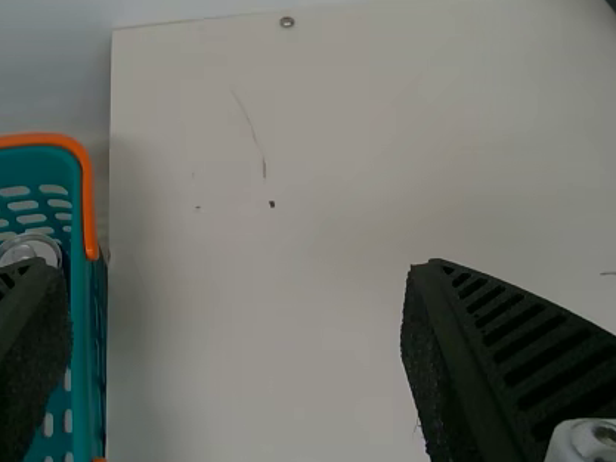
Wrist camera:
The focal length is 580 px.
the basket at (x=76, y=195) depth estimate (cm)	37.8
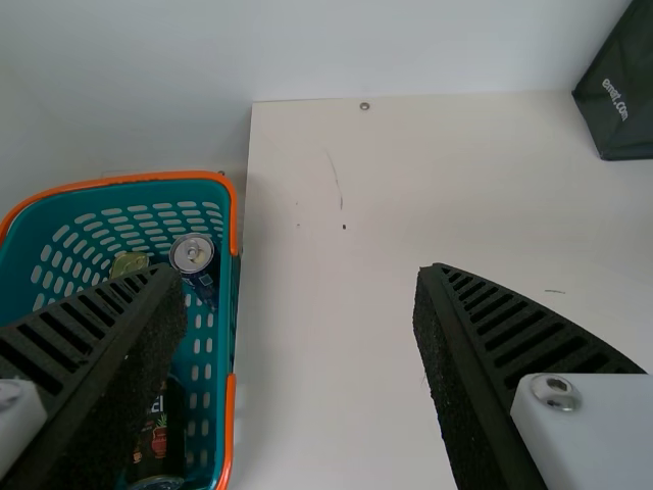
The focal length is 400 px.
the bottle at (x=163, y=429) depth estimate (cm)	45.6
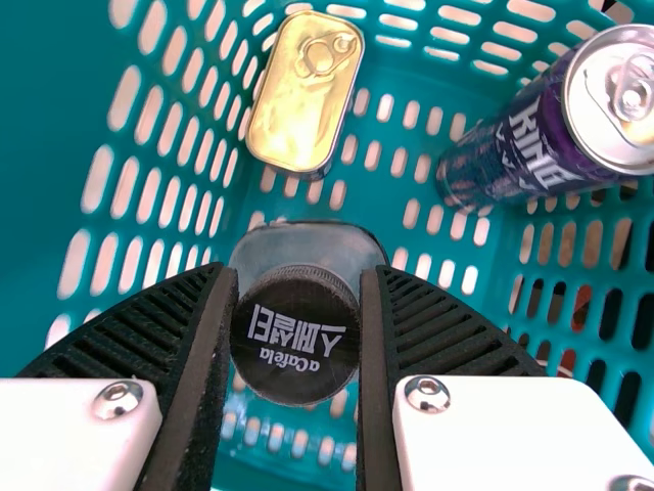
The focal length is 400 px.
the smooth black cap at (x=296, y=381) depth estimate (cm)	11.0
